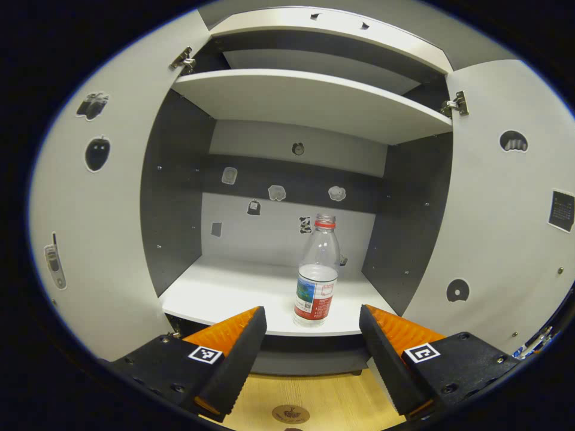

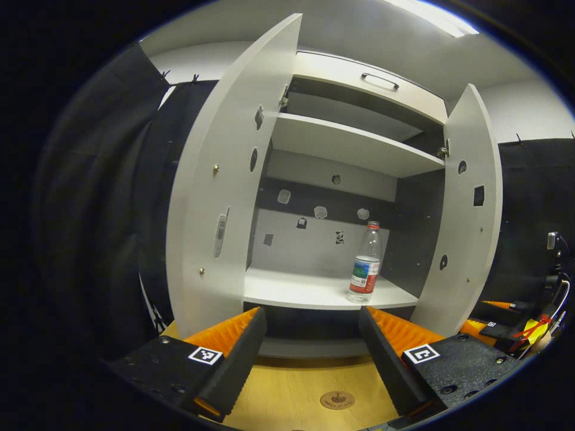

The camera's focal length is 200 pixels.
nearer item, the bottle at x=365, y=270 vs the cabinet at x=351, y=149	bottle
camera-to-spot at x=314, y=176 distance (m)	0.651
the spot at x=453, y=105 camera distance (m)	0.347
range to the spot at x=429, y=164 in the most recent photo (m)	0.417
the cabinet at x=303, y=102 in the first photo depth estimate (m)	0.303
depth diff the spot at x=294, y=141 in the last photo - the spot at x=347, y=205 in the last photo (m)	-0.131
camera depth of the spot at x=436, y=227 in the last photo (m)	0.401
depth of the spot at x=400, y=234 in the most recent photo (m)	0.583
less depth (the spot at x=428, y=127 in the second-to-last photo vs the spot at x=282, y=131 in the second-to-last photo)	spot at x=428, y=127 in the second-to-last photo
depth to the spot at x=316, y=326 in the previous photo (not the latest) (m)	0.284
